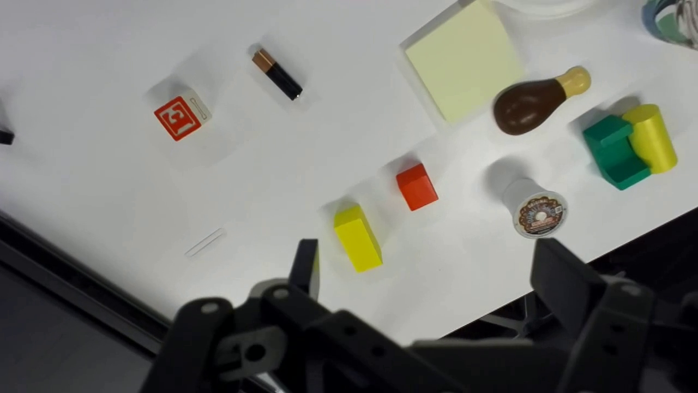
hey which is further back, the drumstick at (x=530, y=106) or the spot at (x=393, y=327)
The spot at (x=393, y=327)
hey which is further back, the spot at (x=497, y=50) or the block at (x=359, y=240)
The block at (x=359, y=240)
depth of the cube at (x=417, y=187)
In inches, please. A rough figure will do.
15 in
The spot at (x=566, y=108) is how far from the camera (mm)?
366 mm
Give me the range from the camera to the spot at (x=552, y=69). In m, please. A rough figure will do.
0.35 m
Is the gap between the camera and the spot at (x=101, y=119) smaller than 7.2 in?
Nope
